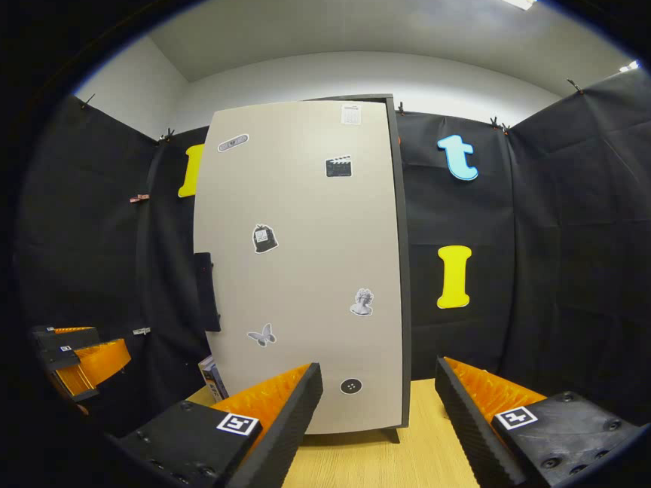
Q: What depth does the camera see the surface at x=317, y=141 at?
A: approx. 0.400 meters
Q: From this vantage point, how far off is the surface at x=379, y=178?
A: approx. 0.407 meters
Q: Depth estimate for the surface at x=455, y=230, please.
A: approx. 0.994 meters
Q: Please tell me the depth of the surface at x=486, y=239 as seen from the camera.
A: approx. 0.971 meters
Q: How far does the surface at x=525, y=344 sit from the surface at x=486, y=239?
A: approx. 0.640 meters
Q: From the viewpoint of this shot, is the surface at x=525, y=344 under 2 meters away? Reply YES or NO.
A: YES
